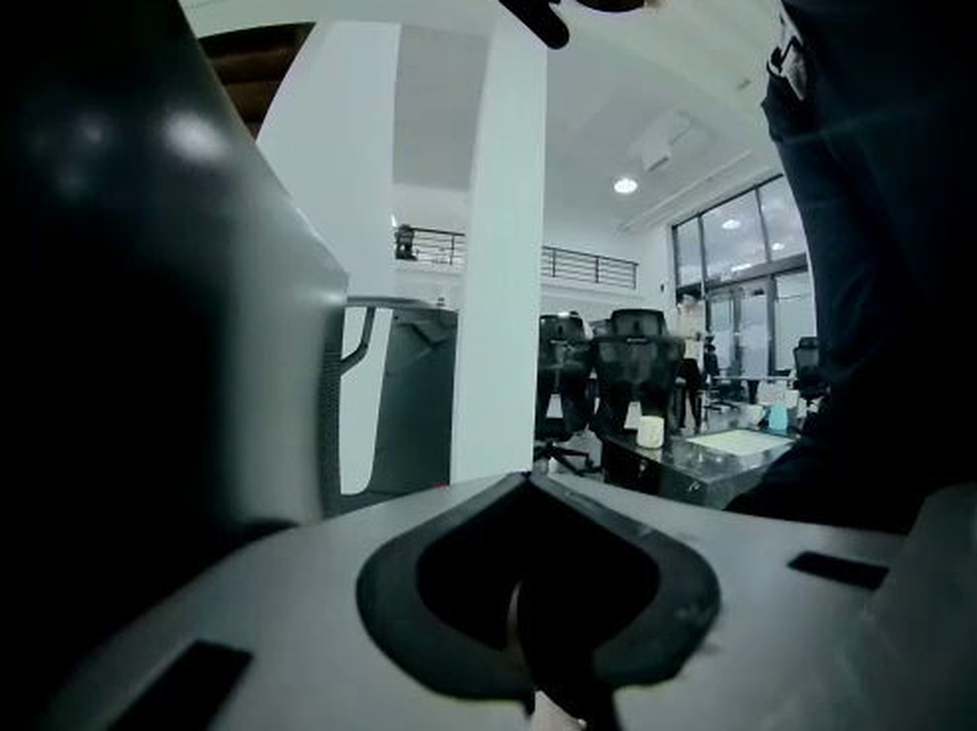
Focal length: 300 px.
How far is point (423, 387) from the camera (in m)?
1.143
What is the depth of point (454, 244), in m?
6.592
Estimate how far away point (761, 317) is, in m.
4.636
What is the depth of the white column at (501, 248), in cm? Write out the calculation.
True span: about 20.2 cm
Endpoints: (467, 247), (539, 250)
Span in pixels = sqrt((539 - 467)^2 + (250 - 247)^2) = 72 px
Depth = focal length * true span / span in pixels = 300 * 20.2 / 72 = 84.2 cm
